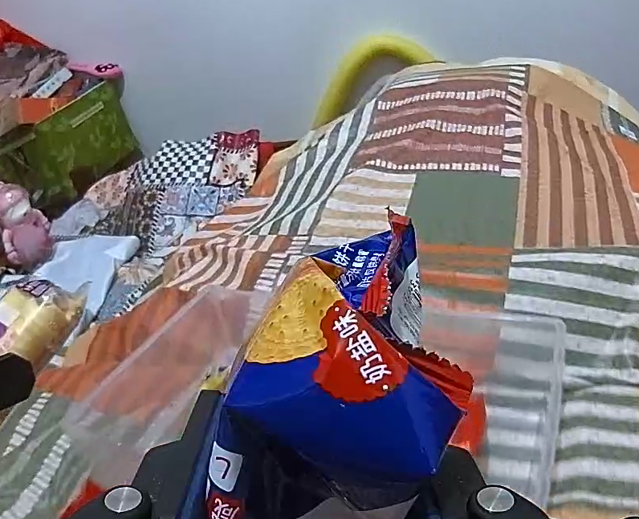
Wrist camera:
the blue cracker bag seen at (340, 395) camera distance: 7.7 centimetres
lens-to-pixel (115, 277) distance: 84.8 centimetres
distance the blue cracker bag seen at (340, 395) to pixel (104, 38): 195.3 centimetres
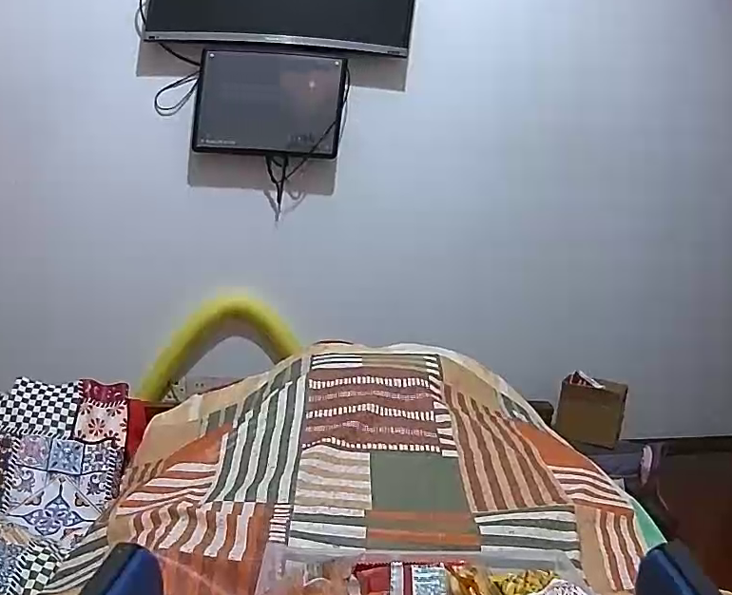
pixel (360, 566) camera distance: 43.3 centimetres
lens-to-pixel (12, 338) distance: 157.9 centimetres
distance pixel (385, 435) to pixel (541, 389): 134.3 centimetres
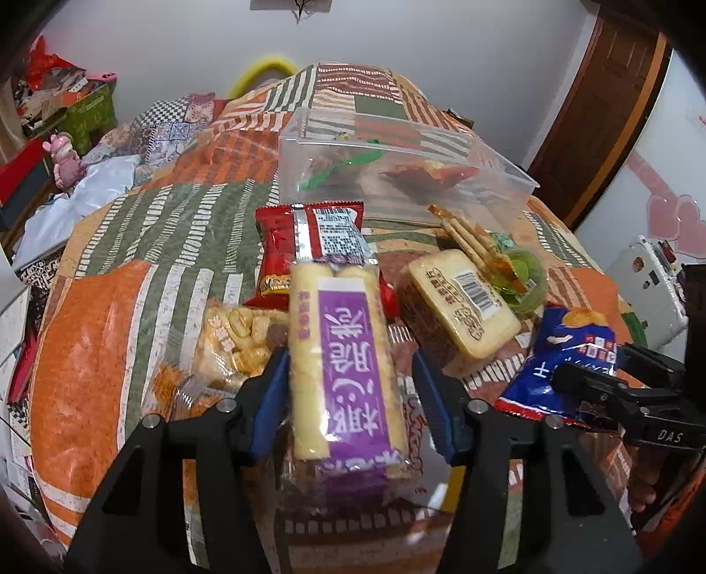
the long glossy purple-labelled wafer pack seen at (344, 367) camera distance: 10.1 centimetres
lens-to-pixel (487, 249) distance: 18.4 centimetres
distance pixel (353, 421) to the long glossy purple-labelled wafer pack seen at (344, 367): 2.2 centimetres
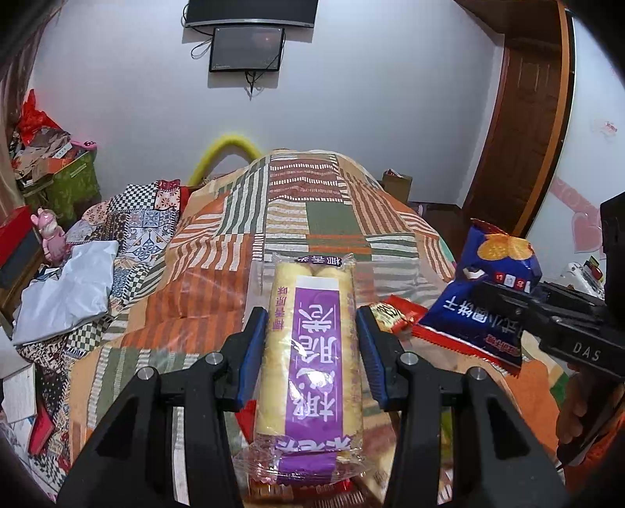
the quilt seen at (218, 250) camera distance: 40.4 centimetres
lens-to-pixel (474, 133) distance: 167.4 centimetres
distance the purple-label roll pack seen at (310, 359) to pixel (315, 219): 42.1 centimetres
